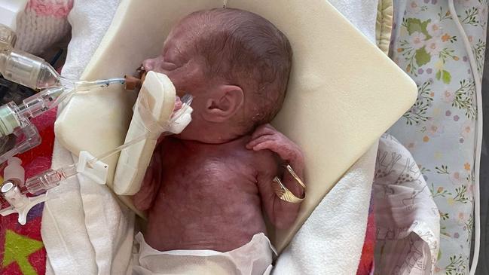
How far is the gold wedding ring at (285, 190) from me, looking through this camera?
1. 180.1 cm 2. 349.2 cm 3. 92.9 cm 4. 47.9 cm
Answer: 4
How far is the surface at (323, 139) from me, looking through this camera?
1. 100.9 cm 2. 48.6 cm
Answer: 2
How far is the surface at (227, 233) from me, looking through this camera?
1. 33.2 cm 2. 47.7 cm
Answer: 2
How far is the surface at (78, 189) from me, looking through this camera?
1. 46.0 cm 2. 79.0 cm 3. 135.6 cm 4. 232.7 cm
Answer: 1
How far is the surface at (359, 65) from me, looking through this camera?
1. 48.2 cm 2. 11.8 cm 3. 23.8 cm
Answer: 1
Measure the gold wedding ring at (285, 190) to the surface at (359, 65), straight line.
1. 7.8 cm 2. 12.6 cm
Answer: 1
